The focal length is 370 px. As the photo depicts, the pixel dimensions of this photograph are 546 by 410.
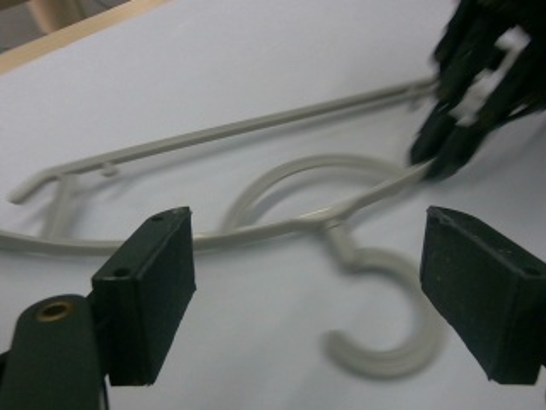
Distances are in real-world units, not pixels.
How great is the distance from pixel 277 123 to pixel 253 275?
13.1 cm

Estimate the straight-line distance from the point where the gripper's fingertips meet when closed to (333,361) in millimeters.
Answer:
89

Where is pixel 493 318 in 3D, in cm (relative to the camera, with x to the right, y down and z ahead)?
(4.5, 2.3, 7.3)

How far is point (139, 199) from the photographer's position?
245mm

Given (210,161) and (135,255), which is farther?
(210,161)

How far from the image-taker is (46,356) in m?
0.056

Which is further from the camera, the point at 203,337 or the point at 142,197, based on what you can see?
the point at 142,197

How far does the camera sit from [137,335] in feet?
0.231

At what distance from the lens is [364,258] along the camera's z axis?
0.201 meters

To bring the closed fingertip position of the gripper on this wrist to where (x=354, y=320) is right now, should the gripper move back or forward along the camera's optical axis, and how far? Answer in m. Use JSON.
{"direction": "forward", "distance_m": 0.071}

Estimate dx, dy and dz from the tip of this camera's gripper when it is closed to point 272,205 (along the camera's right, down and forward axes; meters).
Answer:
(-0.012, -0.007, 0.121)

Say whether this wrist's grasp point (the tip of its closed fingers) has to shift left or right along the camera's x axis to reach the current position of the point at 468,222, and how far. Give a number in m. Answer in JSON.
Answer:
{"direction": "right", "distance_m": 0.036}

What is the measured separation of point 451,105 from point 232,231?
0.154 meters

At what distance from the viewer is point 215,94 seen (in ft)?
1.045

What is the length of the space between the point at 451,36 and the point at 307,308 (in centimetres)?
18.0

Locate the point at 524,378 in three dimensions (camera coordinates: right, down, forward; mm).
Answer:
(50, 34, 72)

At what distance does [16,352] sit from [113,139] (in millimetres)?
257

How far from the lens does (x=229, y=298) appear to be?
195mm

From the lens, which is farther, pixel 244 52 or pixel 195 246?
pixel 244 52

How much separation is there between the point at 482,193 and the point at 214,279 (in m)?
0.174

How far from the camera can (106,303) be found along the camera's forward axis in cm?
7.0

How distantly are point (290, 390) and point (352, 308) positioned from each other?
50 mm

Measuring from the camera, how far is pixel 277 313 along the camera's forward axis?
188 millimetres

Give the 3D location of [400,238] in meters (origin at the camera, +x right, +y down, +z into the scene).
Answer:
(0.074, 0.019, 0.214)

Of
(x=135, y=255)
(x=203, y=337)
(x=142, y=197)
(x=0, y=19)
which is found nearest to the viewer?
(x=135, y=255)

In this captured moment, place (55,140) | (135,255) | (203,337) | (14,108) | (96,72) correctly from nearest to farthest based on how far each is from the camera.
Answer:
(135,255)
(203,337)
(55,140)
(14,108)
(96,72)

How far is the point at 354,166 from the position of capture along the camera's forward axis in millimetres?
253
